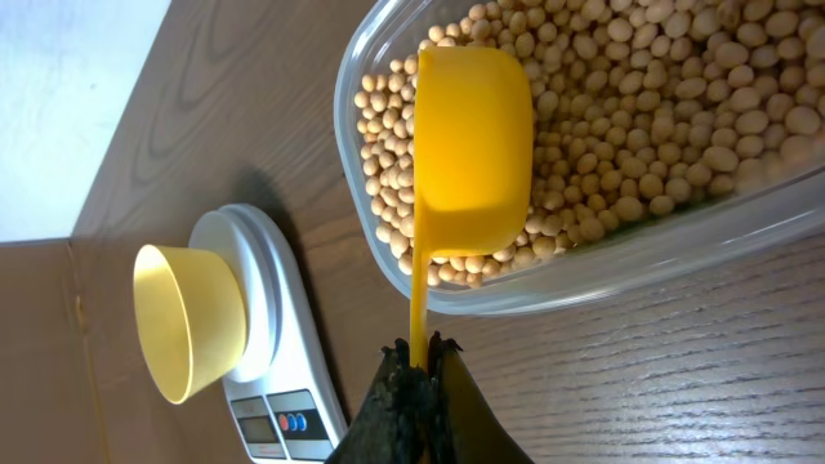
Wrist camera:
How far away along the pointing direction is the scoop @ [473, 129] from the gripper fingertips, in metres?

0.033 metres

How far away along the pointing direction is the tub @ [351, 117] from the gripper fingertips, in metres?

0.098 metres

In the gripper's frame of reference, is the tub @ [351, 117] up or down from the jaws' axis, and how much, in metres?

up: 0.042 metres

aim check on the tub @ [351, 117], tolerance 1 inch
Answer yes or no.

no

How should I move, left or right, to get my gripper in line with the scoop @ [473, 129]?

right

